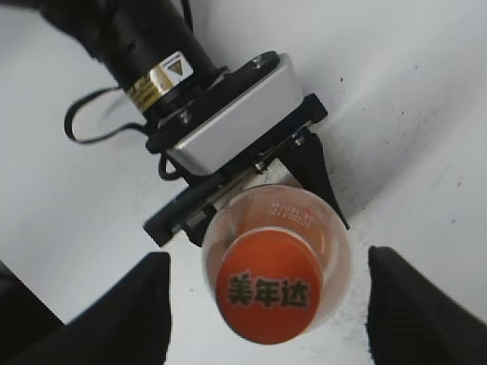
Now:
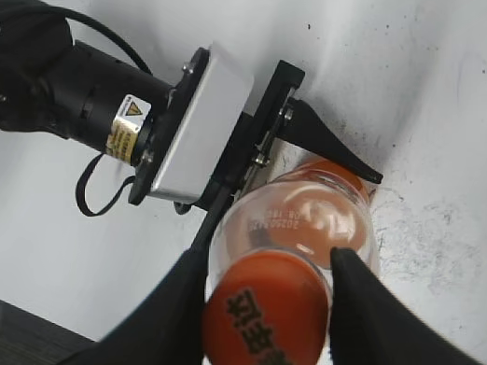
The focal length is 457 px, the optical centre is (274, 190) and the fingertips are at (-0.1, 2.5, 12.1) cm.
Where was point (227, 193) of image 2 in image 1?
[218, 181]
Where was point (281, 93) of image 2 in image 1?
[300, 121]
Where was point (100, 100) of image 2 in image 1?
[151, 42]
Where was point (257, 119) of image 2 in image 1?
[272, 132]
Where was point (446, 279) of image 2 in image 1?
[362, 337]
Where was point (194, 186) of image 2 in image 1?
[212, 162]
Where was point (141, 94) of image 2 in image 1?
[189, 57]
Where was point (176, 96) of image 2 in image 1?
[229, 78]
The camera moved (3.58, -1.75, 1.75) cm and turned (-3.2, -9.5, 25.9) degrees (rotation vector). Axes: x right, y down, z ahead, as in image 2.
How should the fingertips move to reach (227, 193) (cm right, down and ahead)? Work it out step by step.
Same point in image 1: (218, 181)
Lens distortion: small
Without the rotation = (218, 181) rotated by (3.2, 9.5, -25.9) degrees = (288, 165)
Disparity in x = 288 − 227 = 61 px
Pixels from centre = 288 − 274 = 14 px
Depth = (focal length × move right − pixels from centre × move ahead) / disparity = (457 × 3.58 − 14 × 1.75) / 61 = (1636.06 − 24.5) / 61 = 1611.56 / 61 = 26.4 cm
Right of the camera = (x − centre x) × depth / focal length = (227 − 274) × 26.4 / 457 = -2.7 cm
Down from the camera = (y − centre y) × depth / focal length = (193 − 190) × 26.4 / 457 = 0.2 cm
Offset = (right, down, depth) − fingertips = (-2.7, 0.2, 26.4) − (-0.1, 2.5, 12.1) = (-2.6, -2.3, 14.3) cm
Between the fingers? no
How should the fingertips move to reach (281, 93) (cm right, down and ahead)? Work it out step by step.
Same point in image 1: (300, 121)
Lens distortion: small
Without the rotation = (300, 121) rotated by (3.2, 9.5, -25.9) degrees = (336, 72)
Disparity in x = 336 − 281 = 55 px
Pixels from centre = 336 − 274 = 62 px
Depth = (focal length × move right − pixels from centre × move ahead) / disparity = (457 × 3.58 − 62 × 1.75) / 55 = (1636.06 − 108.5) / 55 = 1527.56 / 55 = 27.8 cm
Right of the camera = (x − centre x) × depth / focal length = (281 − 274) × 27.8 / 457 = 0.4 cm
Down from the camera = (y − centre y) × depth / focal length = (93 − 190) × 27.8 / 457 = -5.9 cm
Offset = (right, down, depth) − fingertips = (0.4, -5.9, 27.8) − (-0.1, 2.5, 12.1) = (0.5, -8.4, 15.7) cm
Between the fingers? no
